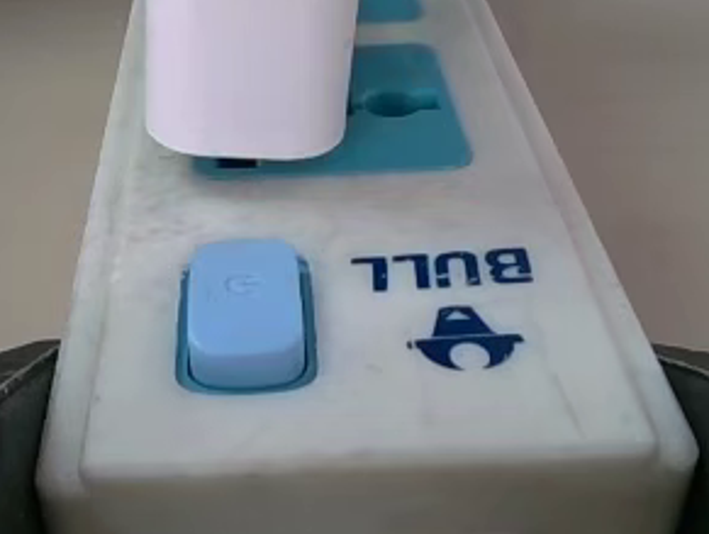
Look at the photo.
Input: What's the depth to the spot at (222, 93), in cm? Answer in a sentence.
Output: The camera sees the spot at (222, 93) at a depth of 10.4 centimeters.
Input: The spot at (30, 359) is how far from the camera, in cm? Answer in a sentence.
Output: Looking through the camera, the spot at (30, 359) is about 8.7 centimeters away.
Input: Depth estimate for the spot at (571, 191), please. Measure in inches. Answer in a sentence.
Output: The distance between the lens and the spot at (571, 191) is 4.3 inches.
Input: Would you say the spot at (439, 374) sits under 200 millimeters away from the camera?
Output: Yes.
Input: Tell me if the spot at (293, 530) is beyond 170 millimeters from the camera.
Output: No.
